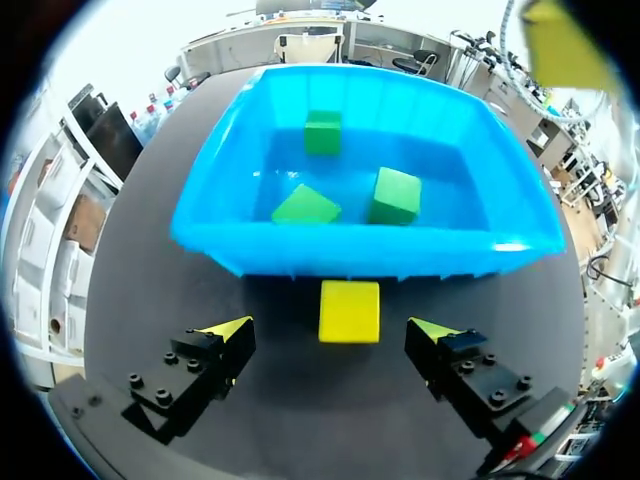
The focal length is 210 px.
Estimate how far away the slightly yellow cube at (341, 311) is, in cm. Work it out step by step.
Physical span ≈ 2.9 cm
Edges: (320, 311), (378, 311)
Apparent span = 378 - 320 = 58 px
Depth = focal length * physical span / apparent span = 210 * 2.9 / 58 = 10.5 cm
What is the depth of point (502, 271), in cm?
13.2
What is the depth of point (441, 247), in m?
0.072
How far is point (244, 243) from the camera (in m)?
0.070
